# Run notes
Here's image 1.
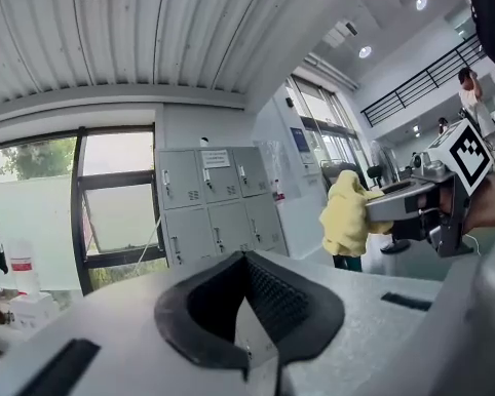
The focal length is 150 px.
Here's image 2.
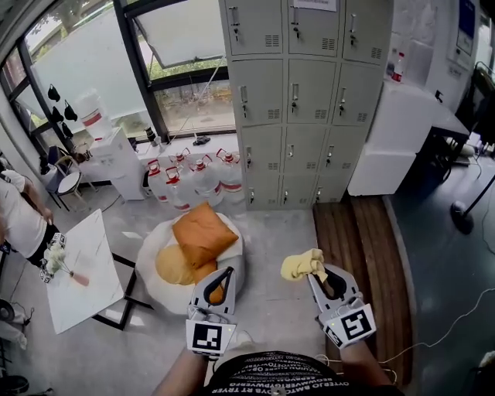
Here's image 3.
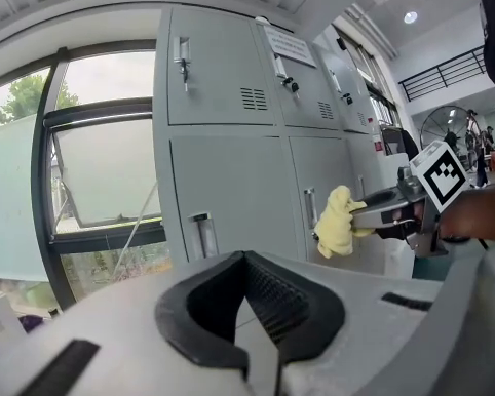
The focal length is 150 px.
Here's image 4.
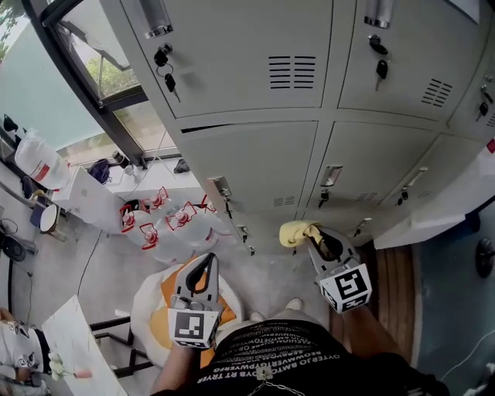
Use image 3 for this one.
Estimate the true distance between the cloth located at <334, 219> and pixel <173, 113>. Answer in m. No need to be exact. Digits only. 0.3
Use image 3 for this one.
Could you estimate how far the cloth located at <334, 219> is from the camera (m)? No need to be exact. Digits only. 0.2
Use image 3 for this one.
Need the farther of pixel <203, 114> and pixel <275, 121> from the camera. pixel <275, 121>
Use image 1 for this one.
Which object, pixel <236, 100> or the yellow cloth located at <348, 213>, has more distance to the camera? pixel <236, 100>
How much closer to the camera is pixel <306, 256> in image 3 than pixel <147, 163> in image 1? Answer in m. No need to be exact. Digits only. 1.2
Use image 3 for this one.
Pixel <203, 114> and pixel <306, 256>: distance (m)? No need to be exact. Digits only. 0.4
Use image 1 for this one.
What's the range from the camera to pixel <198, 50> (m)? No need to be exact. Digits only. 1.1
